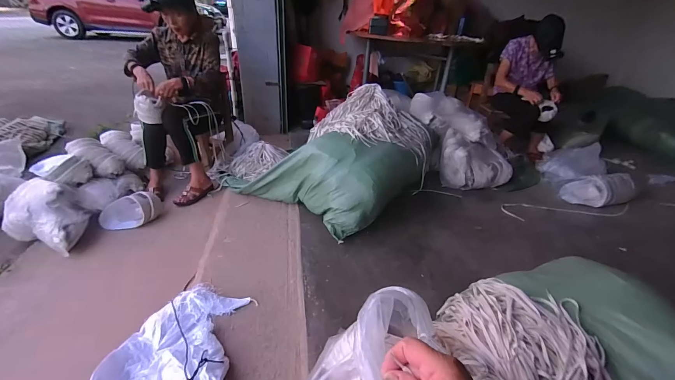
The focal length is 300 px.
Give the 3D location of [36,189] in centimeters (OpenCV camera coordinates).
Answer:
(-133.7, -0.4, 133.8)

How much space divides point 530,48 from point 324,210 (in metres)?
2.104

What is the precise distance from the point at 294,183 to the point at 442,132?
1.063 metres

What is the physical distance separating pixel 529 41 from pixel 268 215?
228.2 cm

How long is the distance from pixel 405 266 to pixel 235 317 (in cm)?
71.5

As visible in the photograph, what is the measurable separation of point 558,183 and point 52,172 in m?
3.099

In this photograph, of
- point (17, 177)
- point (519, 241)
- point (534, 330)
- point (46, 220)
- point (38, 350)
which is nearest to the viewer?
point (534, 330)

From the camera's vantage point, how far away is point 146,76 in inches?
63.20

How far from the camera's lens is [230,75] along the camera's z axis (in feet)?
7.846

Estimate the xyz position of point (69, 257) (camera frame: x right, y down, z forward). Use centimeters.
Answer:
(-113.9, 28.6, 128.4)

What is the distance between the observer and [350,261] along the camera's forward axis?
1.296m

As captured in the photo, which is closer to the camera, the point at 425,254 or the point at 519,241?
the point at 425,254

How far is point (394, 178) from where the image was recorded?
1510 millimetres

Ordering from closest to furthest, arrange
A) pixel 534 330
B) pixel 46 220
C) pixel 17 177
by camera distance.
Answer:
pixel 534 330, pixel 46 220, pixel 17 177

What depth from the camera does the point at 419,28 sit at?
227.8 cm

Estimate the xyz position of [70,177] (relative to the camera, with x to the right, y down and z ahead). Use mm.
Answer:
(-1344, -62, 1517)

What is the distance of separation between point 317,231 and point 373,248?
273 mm

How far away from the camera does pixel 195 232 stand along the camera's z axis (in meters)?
1.525

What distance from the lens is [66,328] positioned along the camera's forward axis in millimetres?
1057

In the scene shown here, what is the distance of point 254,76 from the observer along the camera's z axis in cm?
240.8

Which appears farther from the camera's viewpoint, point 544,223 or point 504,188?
point 504,188

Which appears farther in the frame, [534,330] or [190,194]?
[190,194]

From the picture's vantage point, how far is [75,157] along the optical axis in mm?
1521
